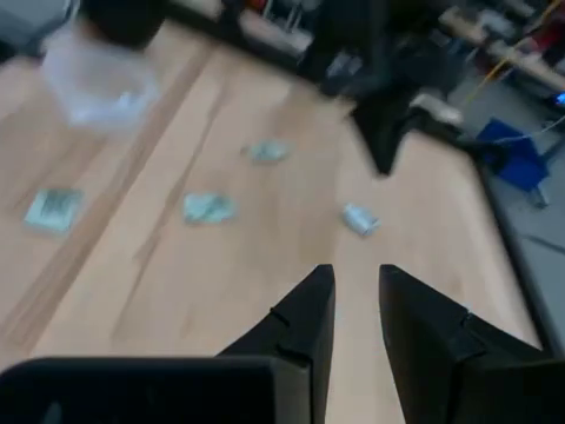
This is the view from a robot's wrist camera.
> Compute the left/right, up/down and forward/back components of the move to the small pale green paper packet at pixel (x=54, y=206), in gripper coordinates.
9.8in to the left, then 2.3in down, then 8.9in forward
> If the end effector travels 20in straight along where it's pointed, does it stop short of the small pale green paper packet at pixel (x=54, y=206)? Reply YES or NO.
NO
